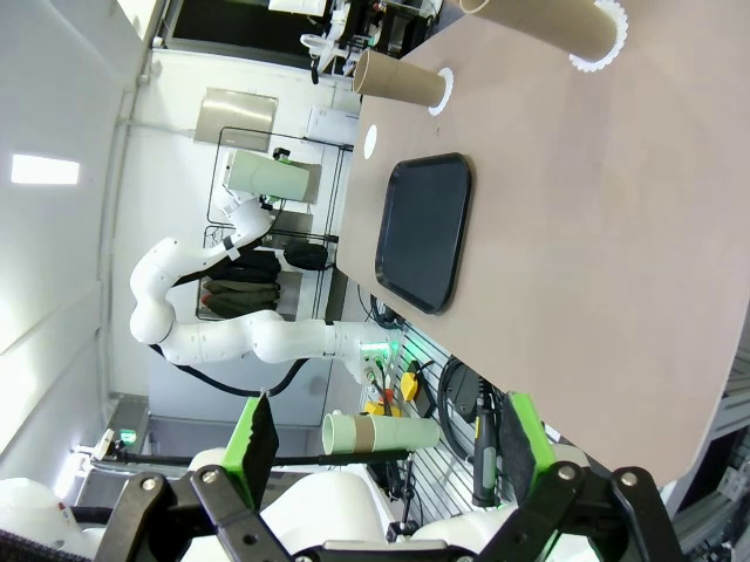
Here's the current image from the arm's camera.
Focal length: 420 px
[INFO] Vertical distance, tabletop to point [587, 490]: 246 mm
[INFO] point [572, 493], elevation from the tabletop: 256 mm
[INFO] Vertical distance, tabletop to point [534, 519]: 269 mm
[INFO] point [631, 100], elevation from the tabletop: 0 mm
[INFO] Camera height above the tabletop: 331 mm
